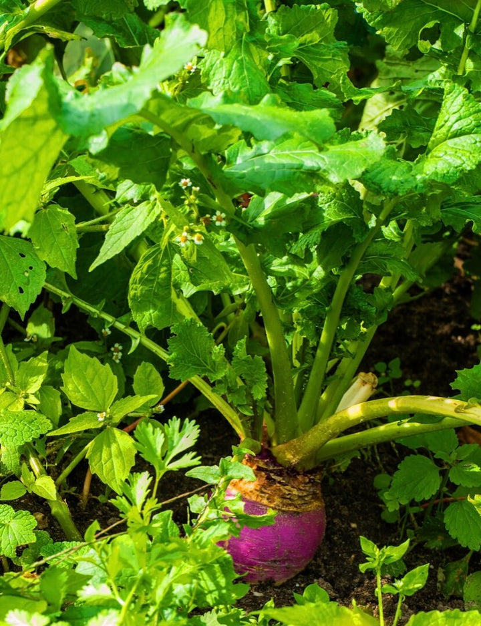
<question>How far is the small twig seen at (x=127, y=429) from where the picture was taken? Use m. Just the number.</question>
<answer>1.216</answer>
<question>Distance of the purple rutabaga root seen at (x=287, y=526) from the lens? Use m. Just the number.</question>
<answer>1.120</answer>
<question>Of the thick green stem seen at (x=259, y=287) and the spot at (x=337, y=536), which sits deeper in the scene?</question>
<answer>spot at (x=337, y=536)</answer>
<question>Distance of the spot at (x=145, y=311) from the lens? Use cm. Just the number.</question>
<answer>103.3</answer>
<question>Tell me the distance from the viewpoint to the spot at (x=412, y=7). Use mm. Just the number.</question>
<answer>1115</answer>
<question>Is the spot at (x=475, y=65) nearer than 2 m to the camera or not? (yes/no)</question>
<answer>yes</answer>
